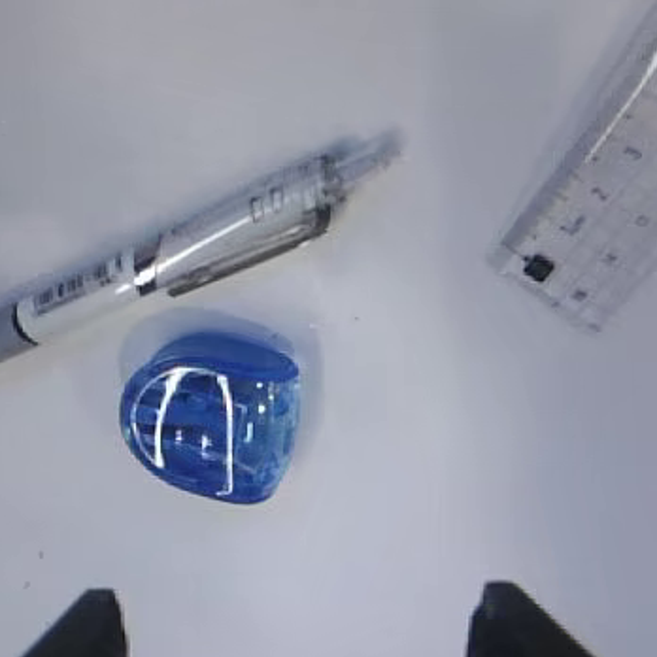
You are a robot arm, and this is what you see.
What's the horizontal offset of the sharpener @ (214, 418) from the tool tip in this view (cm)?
1.5 left
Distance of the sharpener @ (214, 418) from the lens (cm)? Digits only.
21.1
